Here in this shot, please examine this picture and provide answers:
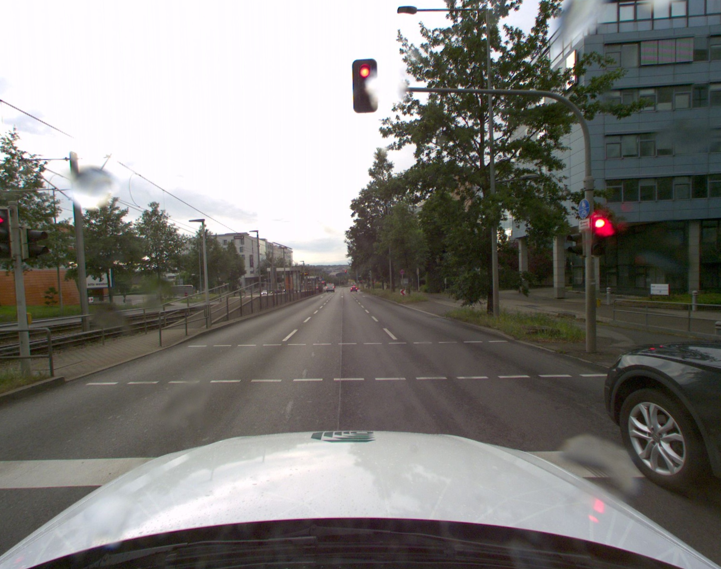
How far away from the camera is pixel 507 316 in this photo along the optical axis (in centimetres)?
1443

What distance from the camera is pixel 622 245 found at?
36446 millimetres

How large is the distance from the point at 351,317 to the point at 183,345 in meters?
10.3

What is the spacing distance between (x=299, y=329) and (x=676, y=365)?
12.2m

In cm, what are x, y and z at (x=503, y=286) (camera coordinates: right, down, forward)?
(614, 8, 1687)

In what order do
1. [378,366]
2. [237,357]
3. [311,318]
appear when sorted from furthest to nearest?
[311,318] → [237,357] → [378,366]

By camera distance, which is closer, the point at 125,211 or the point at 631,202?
the point at 631,202

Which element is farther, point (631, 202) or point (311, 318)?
point (631, 202)

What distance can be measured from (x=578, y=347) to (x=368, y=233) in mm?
37837

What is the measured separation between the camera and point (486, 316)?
1564cm

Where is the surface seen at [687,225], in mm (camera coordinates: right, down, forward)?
(25126, -4456, 31080)

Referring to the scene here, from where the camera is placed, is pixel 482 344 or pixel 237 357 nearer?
pixel 237 357

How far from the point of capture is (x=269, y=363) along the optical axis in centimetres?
774

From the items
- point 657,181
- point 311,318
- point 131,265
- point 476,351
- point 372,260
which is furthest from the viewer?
point 372,260

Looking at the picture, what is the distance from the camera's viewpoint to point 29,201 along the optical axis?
27023 millimetres

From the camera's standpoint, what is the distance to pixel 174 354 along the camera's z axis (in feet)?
30.0

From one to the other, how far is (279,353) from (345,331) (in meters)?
4.63

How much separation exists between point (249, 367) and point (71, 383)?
2993 millimetres

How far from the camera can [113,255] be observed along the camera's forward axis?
3878 centimetres

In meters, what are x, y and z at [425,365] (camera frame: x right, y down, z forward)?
(1.24, 1.56, 7.50)

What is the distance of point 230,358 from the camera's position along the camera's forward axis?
8417 millimetres

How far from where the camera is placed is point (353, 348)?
954 centimetres

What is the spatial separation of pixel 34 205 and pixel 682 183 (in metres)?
51.6
